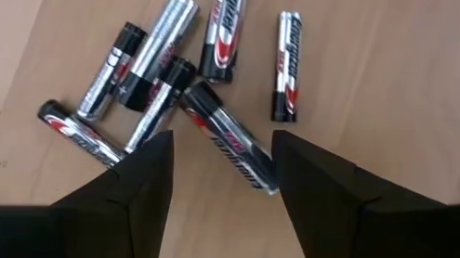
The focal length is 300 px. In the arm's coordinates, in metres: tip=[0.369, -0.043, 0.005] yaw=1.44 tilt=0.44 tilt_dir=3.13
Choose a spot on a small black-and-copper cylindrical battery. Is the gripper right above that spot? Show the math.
Small black-and-copper cylindrical battery: at (284, 96)
Spot straight below the gripper: (225, 145)
Offset right in the image ≈ 0.023 m
Offset up in the image ≈ 0.018 m
Image right, in the arm's axes = (cos(yaw), sin(yaw)) = (cos(1.44), sin(1.44)) = (0.130, 0.991)
Image up, in the arm's axes = (-sin(yaw), cos(yaw)) = (-0.991, 0.130)
Move = offset right × image right + offset up × image up = 0.023 × (0.130, 0.991) + 0.018 × (-0.991, 0.130) = (-0.015, 0.025) m
New position = tip + move = (0.369, -0.043) + (-0.015, 0.025) = (0.354, -0.018) m
Length of the move = √((-0.015)² + 0.025²) = 0.029 m
Lined up (within 0.02 m)? 0.029 ≥ 0.02, so no
